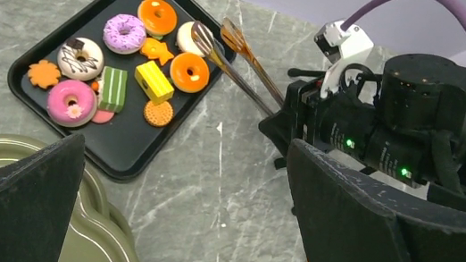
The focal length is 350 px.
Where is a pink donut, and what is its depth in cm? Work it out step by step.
Position in the image: (71, 100)
Edge pixels: (47, 103), (96, 103)
Apparent size = 96 - 47 = 49 px
True size ≈ 6.7 cm
Distance from the camera = focal length * true size / apparent size = 350 * 6.7 / 49 = 47.9 cm
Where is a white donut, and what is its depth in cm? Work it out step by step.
Position in the image: (79, 55)
Edge pixels: (57, 59), (103, 59)
Apparent size = 103 - 57 = 46 px
True size ≈ 6.6 cm
Distance from the camera = focal length * true size / apparent size = 350 * 6.6 / 46 = 50.2 cm
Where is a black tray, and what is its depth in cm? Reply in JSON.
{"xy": [121, 145], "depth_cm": 54.0}
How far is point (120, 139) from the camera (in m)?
0.54
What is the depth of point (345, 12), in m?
0.77
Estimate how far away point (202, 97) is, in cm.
59.6
